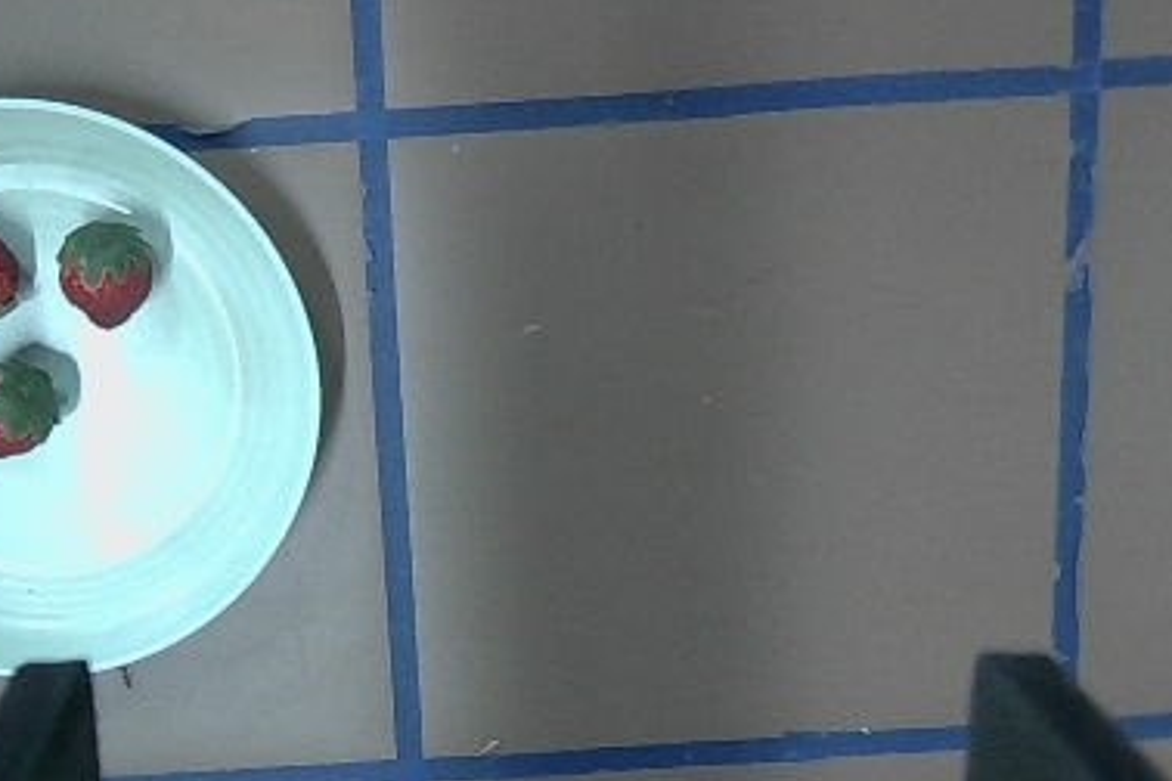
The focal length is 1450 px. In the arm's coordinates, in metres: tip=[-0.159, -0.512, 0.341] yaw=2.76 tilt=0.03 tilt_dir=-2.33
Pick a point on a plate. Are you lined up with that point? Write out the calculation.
Plate: at (100, 547)
Spot straight below the gripper: (469, 271)
Error right in the image ~ -0.131 m
Error up in the image ~ -0.095 m
Image right, in the arm's axes = (cos(yaw), sin(yaw)) = (cos(2.76), sin(2.76)) = (-0.928, 0.372)
Image up, in the arm's axes = (-sin(yaw), cos(yaw)) = (-0.372, -0.928)
Move = error right * image right + error up * image up = -0.131 * (-0.928, 0.372) + (-0.095) * (-0.372, -0.928) = (0.157, 0.039) m
New position = tip + move = (-0.159, -0.512) + (0.157, 0.039) = (-0.002, -0.473) m
Distance to move = sqrt(0.157**2 + 0.039**2) = 0.162 m
Lined up (within 0.02 m)? 0.162 >= 0.02, so no
